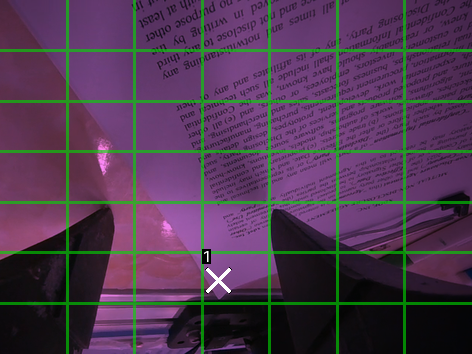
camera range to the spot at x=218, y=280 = 21.1 centimetres.
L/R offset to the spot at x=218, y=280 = Right 1.9 centimetres.
